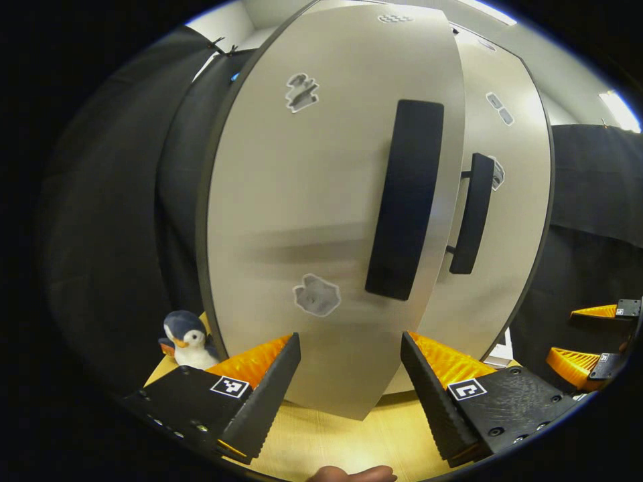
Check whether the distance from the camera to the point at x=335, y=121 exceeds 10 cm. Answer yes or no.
Yes
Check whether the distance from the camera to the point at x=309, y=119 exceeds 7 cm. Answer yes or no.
Yes
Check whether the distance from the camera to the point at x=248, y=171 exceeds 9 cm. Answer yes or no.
Yes
